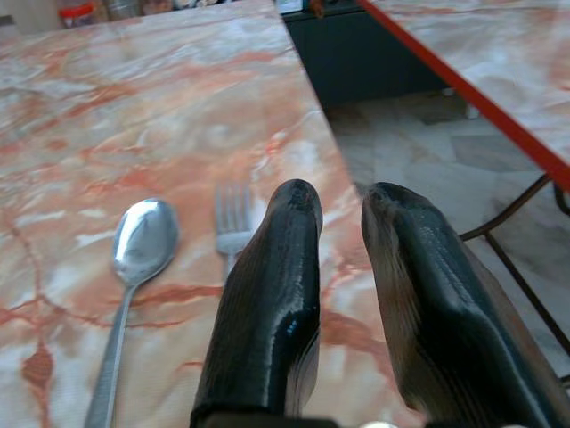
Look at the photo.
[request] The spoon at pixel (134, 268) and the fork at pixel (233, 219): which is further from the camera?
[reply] the fork
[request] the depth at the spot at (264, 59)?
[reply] 18.1 inches
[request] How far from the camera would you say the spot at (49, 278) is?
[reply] 8.7 inches
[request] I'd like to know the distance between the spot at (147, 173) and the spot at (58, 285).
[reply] 4.5 inches
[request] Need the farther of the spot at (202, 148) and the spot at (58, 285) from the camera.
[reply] the spot at (202, 148)
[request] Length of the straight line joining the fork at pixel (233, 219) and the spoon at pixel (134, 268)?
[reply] 2.7 inches
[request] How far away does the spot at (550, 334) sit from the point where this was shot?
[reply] 33.0 inches
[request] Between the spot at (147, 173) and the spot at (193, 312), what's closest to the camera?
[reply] the spot at (193, 312)
